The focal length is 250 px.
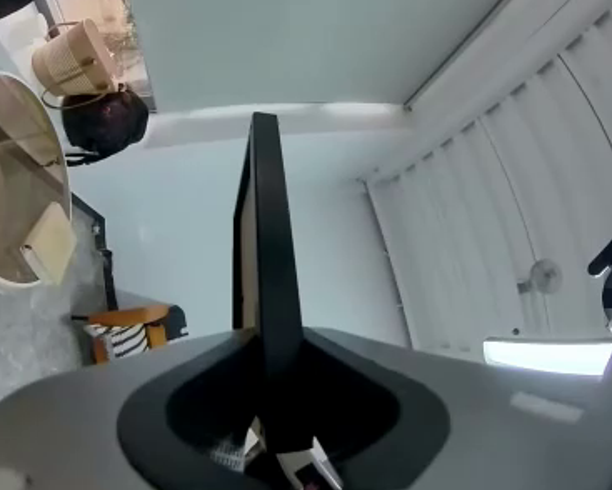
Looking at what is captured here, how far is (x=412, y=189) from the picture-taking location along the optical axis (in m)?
2.341

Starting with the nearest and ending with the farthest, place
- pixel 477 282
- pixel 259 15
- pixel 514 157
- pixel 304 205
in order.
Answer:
pixel 259 15 → pixel 514 157 → pixel 477 282 → pixel 304 205

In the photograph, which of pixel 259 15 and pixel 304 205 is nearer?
pixel 259 15

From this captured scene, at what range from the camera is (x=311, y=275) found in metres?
2.340

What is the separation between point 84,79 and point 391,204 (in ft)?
8.847

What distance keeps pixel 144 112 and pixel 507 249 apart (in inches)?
94.30

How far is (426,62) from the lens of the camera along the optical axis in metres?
1.281

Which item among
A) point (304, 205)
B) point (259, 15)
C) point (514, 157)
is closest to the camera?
point (259, 15)

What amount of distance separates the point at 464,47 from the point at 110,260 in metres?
3.033

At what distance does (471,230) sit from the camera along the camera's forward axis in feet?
6.133

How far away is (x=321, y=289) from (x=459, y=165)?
5.244ft

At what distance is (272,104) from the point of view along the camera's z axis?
4.441 ft

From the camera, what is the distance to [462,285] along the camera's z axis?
6.669 feet

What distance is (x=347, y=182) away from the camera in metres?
2.633

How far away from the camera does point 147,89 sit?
109.4 cm

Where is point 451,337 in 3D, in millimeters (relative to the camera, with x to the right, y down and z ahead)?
(1372, 899, 2221)

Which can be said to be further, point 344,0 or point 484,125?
point 484,125

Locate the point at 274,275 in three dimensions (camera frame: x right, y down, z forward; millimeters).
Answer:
(-13, 13, 106)

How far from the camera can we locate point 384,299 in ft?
8.407

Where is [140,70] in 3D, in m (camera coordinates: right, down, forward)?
(-0.973, -1.016, 1.087)

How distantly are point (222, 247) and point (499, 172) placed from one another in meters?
2.253

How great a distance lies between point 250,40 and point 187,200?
1410 mm
